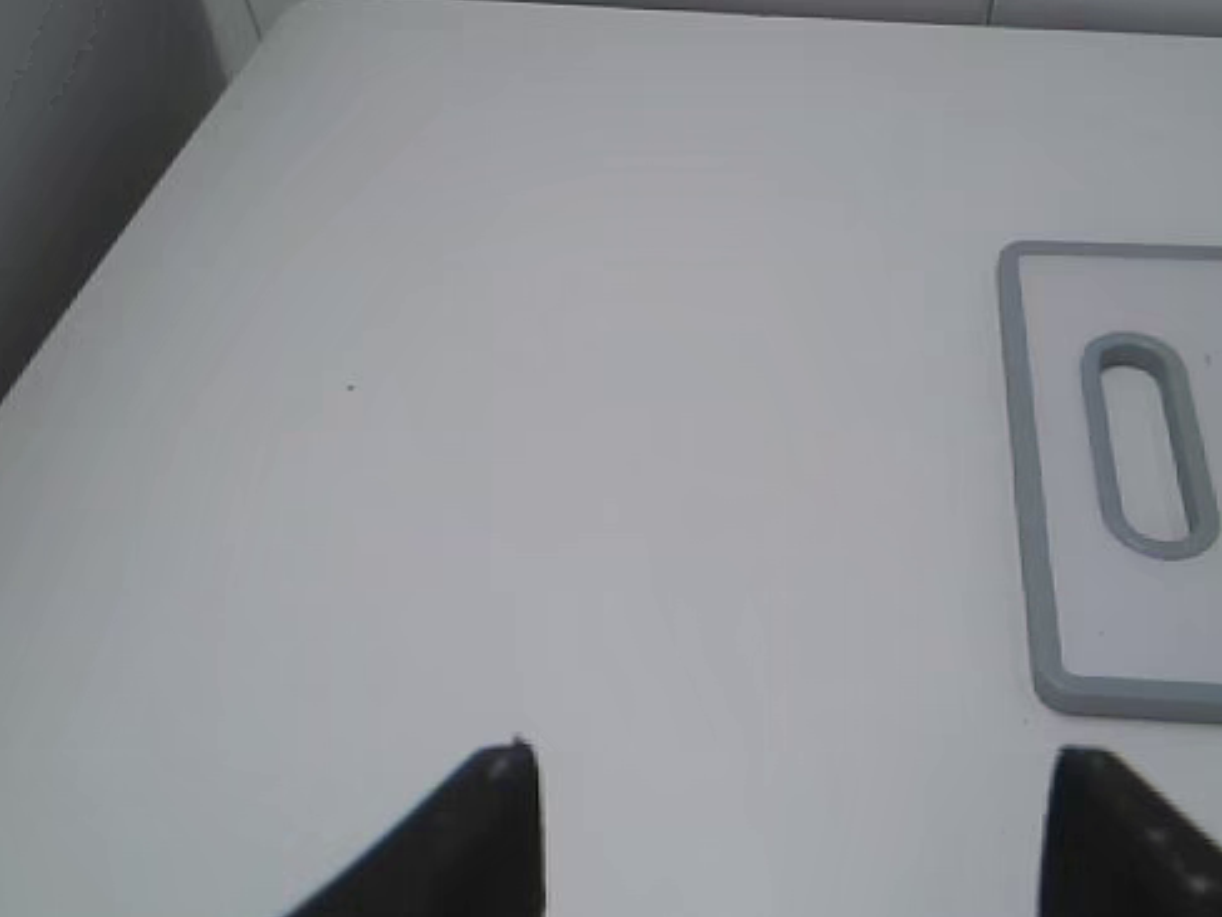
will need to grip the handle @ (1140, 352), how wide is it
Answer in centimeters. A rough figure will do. 4 centimetres.
